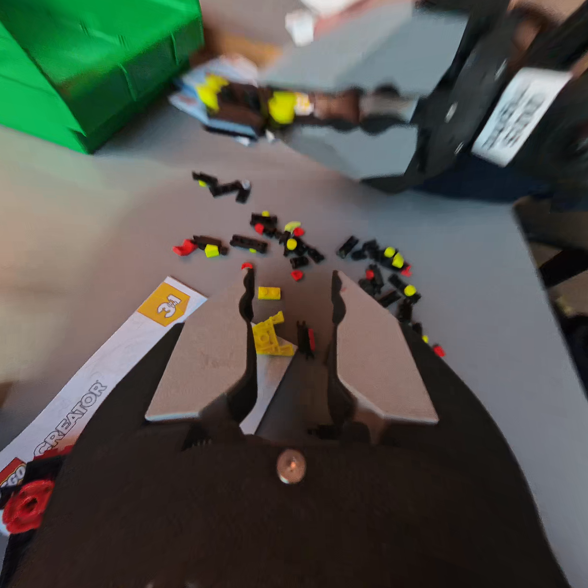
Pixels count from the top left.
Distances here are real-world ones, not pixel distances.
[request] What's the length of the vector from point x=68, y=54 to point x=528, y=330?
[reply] Approximately 0.540 m
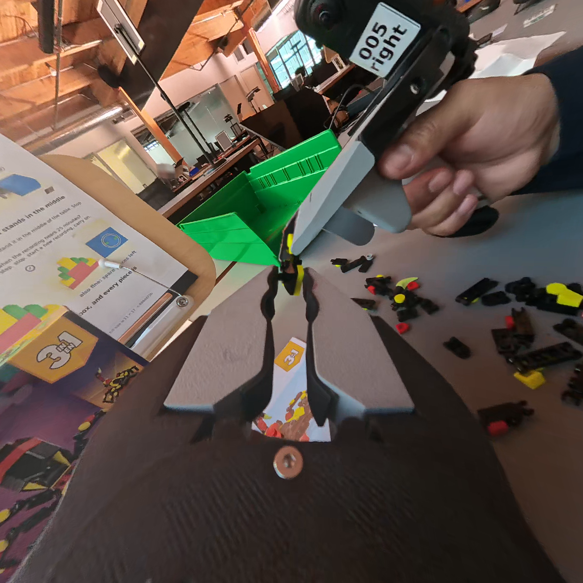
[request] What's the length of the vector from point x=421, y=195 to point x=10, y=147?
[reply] Approximately 0.407 m
